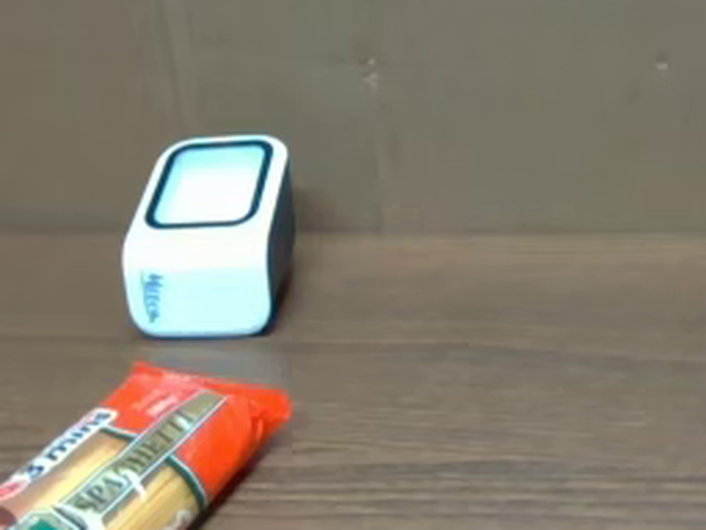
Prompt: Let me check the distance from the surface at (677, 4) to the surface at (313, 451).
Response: 35.7 cm

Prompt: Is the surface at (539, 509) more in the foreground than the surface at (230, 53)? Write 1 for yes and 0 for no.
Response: 1

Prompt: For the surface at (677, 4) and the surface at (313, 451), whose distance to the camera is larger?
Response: the surface at (677, 4)

